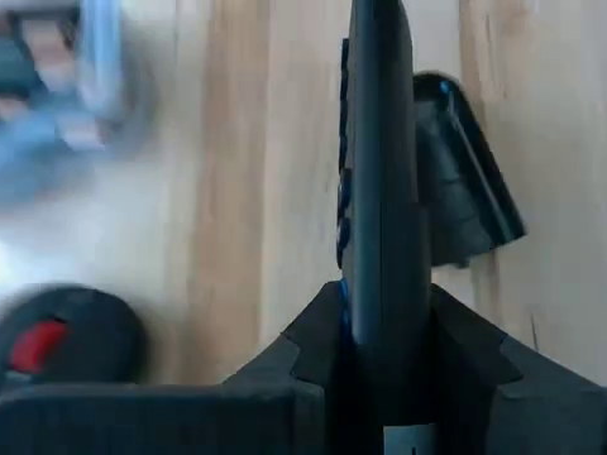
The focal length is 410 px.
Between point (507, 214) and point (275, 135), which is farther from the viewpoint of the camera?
point (275, 135)

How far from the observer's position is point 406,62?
94mm

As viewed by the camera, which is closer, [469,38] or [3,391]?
[3,391]

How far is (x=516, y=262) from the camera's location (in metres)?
0.141

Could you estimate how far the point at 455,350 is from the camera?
72 mm

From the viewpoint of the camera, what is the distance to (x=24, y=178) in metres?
0.193

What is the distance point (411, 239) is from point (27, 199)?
0.185 m

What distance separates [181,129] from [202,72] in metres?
0.029

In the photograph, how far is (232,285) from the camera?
6.42 inches

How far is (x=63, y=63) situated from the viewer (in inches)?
6.72

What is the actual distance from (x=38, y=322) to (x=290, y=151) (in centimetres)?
10.9

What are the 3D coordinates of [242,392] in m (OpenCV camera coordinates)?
(-0.005, 0.014, 0.035)

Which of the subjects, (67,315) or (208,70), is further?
(208,70)

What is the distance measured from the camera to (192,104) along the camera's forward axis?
187 millimetres

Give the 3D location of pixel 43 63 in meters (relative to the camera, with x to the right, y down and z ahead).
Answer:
(-0.103, -0.065, 0.172)

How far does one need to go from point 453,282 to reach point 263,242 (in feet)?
0.243

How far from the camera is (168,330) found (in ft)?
0.539
